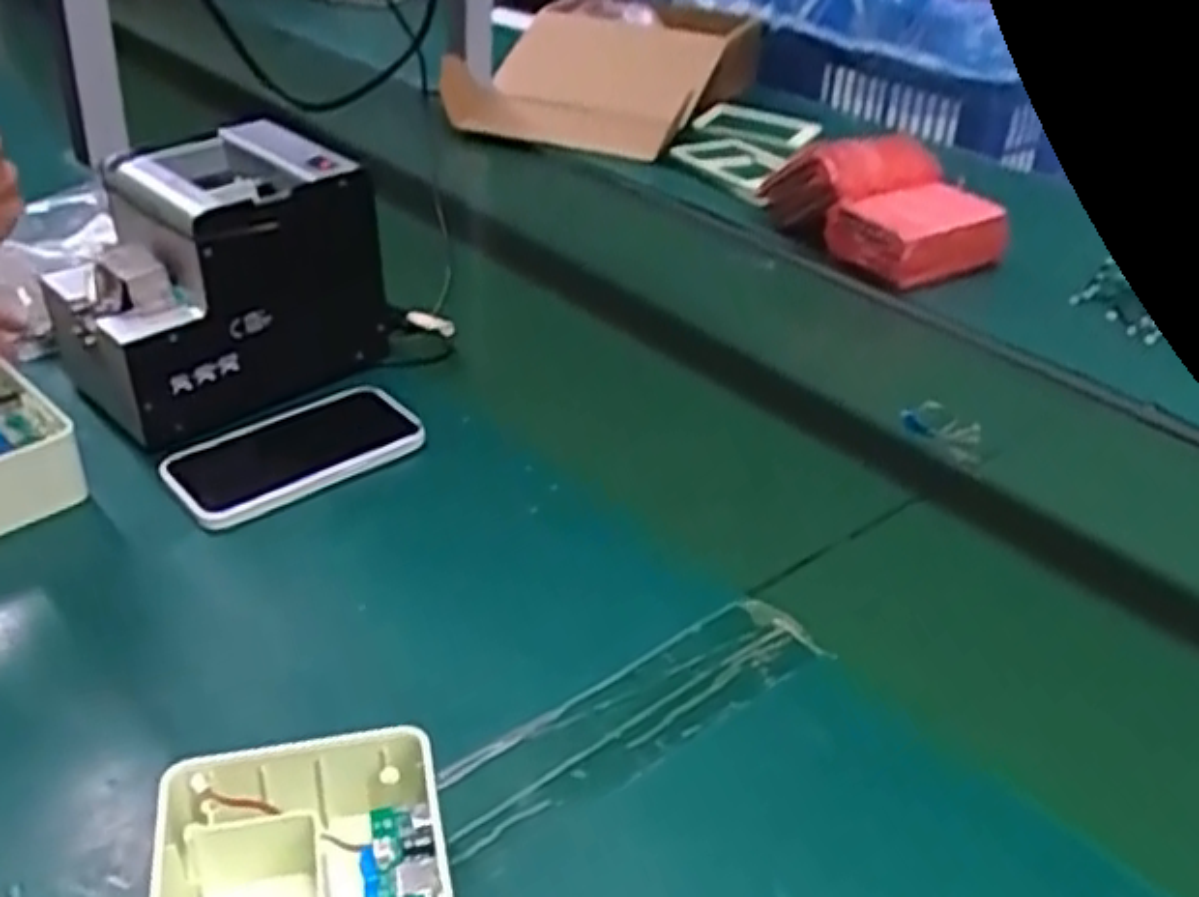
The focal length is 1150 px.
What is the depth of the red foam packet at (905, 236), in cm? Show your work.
Edge pixels: (830, 256), (1008, 216)
Actual size ≈ 16.3 cm
Apparent size = √((1008 - 830)² + (256 - 216)²) = 182 px
Distance from the camera = focal length × actual size / apparent size = 1150 × 16.3 / 182 = 103.0 cm
